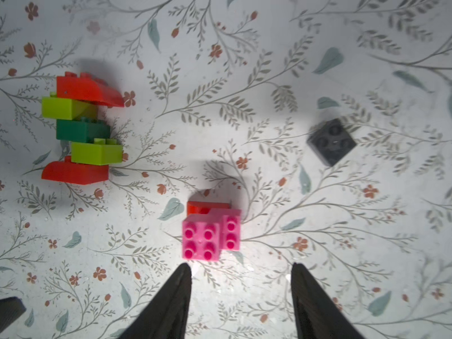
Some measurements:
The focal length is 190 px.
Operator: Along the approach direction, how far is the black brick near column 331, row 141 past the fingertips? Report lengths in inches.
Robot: 4 in
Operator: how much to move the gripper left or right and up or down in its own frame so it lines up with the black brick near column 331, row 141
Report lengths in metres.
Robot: right: 0.08 m and up: 0.03 m
